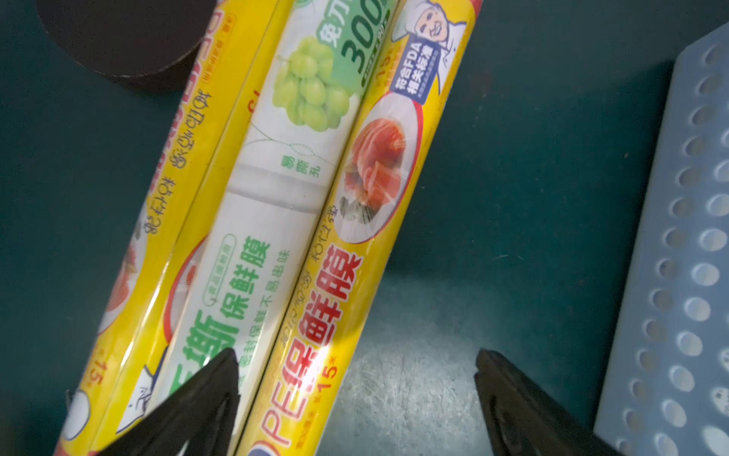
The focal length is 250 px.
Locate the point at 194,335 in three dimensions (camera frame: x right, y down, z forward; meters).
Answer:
(-0.073, 0.047, 0.113)

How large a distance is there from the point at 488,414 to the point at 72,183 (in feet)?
0.863

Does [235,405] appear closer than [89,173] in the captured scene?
Yes

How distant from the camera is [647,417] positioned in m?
0.122

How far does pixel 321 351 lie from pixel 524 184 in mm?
144

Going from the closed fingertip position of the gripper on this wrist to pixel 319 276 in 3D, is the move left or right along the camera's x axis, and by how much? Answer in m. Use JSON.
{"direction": "left", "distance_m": 0.019}

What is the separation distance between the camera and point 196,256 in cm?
12.5

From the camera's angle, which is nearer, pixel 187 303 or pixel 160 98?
pixel 187 303

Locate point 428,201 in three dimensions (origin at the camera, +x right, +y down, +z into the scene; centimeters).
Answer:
(4.1, -1.1, 15.6)

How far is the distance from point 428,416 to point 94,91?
0.289 m

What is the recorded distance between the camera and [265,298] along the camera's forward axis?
0.385 ft

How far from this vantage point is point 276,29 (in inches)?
4.84

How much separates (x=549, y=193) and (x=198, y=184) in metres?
0.192

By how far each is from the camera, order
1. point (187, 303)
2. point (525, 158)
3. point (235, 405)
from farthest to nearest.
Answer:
point (525, 158)
point (187, 303)
point (235, 405)

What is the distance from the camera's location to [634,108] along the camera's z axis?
0.150 meters

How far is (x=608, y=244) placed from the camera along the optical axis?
0.494 feet

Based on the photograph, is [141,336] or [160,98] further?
[160,98]

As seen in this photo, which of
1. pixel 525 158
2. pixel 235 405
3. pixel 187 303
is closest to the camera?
pixel 235 405

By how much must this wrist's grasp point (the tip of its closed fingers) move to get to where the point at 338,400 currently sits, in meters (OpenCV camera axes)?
(-0.013, 0.053, 0.062)

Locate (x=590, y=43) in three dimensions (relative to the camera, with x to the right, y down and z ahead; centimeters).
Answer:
(13.8, -10.0, 15.2)

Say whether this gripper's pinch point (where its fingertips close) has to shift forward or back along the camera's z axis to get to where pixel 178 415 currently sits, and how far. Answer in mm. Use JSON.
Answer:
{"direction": "back", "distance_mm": 30}

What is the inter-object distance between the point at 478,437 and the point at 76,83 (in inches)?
13.07

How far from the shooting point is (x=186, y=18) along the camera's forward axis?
0.475 feet

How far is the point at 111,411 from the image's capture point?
0.124 m

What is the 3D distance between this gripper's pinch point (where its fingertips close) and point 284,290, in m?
0.050

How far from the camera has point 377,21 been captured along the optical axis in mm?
121

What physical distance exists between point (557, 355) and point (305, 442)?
0.149 meters
